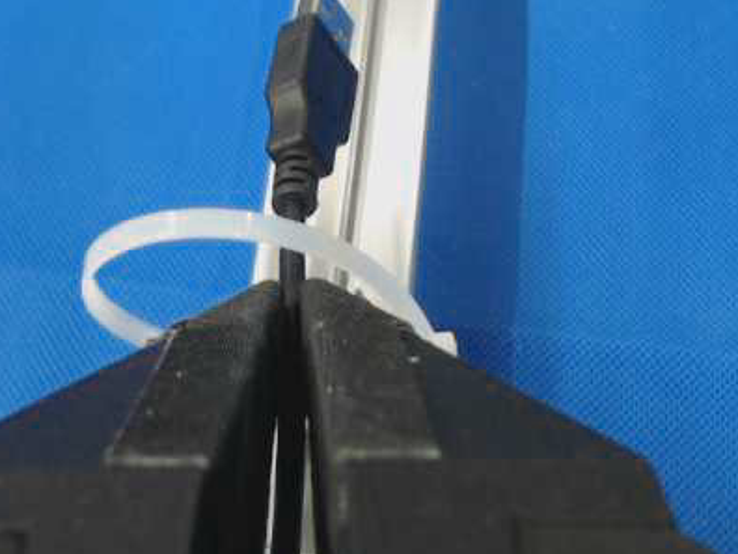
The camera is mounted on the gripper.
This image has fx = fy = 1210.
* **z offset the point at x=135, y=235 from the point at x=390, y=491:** 8 centimeters
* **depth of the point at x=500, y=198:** 26 centimeters
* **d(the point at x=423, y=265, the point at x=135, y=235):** 10 centimeters
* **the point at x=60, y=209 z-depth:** 25 centimeters
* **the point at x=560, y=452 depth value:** 9 centimeters
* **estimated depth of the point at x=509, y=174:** 26 centimeters
